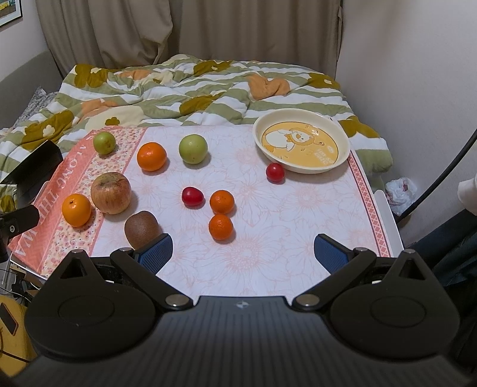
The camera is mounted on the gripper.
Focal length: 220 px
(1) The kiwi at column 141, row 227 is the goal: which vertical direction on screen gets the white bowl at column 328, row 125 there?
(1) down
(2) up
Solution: 1
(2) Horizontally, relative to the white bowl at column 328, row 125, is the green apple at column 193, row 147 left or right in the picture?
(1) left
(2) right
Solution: 1
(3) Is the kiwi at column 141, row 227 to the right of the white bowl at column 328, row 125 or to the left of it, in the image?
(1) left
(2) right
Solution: 1
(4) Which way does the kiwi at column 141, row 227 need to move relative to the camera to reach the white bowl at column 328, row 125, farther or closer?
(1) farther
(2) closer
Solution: 1
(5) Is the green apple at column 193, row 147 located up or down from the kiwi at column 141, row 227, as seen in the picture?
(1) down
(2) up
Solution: 2
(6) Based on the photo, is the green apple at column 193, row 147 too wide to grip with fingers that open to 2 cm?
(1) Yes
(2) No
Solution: 1
